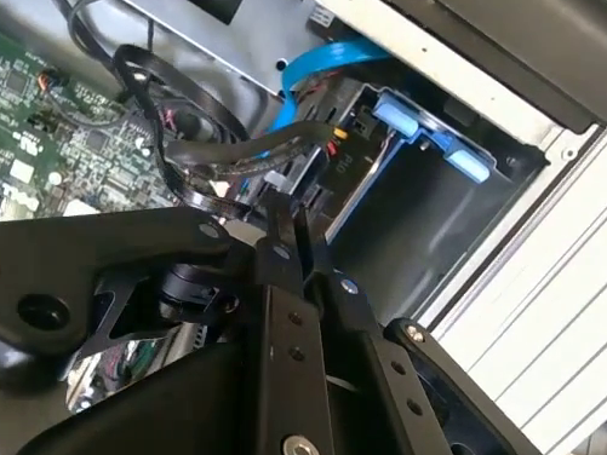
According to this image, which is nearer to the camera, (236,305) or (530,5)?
(236,305)

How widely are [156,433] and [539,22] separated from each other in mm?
157

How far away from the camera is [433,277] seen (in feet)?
0.668

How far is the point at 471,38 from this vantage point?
0.153 meters

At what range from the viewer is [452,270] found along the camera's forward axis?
7.57 inches

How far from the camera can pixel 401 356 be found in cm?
10.0

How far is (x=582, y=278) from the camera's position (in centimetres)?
37.6

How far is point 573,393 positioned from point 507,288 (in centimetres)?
12.3

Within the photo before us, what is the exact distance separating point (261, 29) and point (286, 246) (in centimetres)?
12.7

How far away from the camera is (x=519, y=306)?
384mm

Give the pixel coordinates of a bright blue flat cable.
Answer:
(319, 64)

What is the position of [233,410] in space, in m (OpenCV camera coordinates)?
(-0.011, 0.030, 0.076)

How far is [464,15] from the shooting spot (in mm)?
151

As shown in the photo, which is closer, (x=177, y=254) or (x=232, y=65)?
(x=177, y=254)

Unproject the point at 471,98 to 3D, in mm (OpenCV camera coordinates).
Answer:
(54, -42, 160)

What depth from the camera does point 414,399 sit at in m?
0.087

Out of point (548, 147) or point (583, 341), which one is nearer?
point (548, 147)

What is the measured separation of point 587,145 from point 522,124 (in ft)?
0.079
